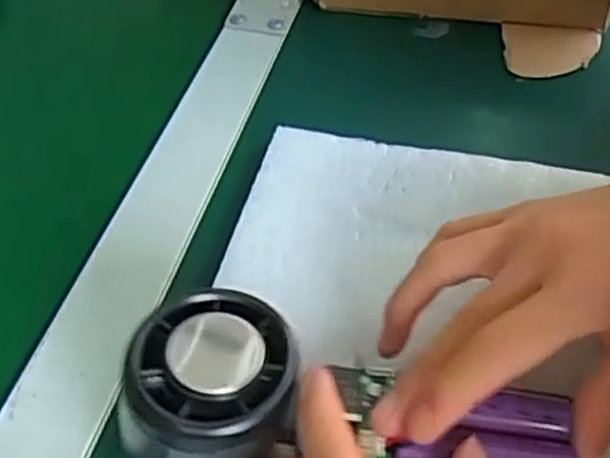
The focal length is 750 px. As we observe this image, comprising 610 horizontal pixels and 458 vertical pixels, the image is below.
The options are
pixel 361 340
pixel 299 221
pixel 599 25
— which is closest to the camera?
pixel 361 340

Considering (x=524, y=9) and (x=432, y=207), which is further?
(x=524, y=9)

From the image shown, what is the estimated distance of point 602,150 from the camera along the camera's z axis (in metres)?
0.444

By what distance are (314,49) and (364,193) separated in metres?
0.140

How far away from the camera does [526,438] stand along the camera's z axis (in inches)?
10.97

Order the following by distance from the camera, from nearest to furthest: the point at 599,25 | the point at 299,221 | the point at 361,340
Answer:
the point at 361,340 → the point at 299,221 → the point at 599,25

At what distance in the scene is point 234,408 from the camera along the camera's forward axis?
25.3 cm

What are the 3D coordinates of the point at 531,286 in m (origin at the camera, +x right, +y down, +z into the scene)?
(0.080, 0.021, 0.261)

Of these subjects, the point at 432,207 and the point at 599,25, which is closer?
the point at 432,207

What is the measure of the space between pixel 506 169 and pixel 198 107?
0.189 m

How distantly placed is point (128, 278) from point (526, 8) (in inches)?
11.43

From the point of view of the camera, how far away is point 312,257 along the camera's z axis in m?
0.356

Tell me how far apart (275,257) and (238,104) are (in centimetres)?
13.4

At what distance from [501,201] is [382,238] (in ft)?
0.210

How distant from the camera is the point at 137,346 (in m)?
0.265

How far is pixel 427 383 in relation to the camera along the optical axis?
0.262 meters

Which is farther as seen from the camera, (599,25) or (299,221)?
(599,25)

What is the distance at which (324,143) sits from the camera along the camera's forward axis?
397 mm

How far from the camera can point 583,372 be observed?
0.930 ft

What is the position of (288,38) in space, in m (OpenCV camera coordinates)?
(-0.011, -0.121, 0.476)

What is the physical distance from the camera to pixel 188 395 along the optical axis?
25.3cm

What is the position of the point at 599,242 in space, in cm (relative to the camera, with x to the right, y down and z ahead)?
(10.8, 0.6, 26.5)

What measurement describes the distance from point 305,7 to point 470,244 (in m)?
0.261
